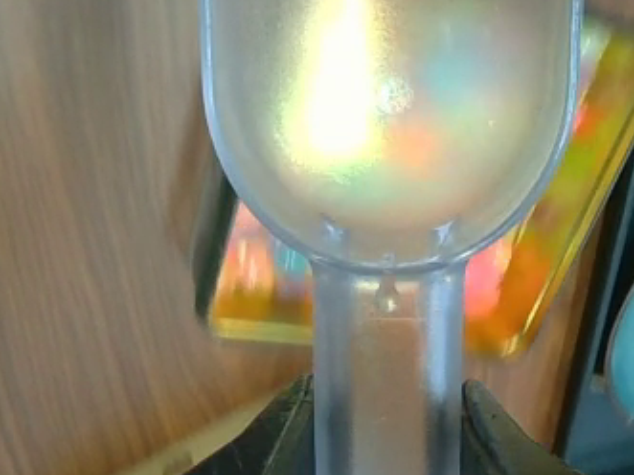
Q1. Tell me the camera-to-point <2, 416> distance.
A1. The camera is 0.385m from point <2, 416>.

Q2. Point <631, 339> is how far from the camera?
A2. Looks like 0.449m.

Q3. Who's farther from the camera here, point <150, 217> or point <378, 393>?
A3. point <150, 217>

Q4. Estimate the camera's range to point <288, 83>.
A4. Estimated at 0.114m.

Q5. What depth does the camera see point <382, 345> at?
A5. 0.120m or so.

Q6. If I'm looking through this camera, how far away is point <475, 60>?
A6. That's 0.111m.

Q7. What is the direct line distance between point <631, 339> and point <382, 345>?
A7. 0.381m or so.

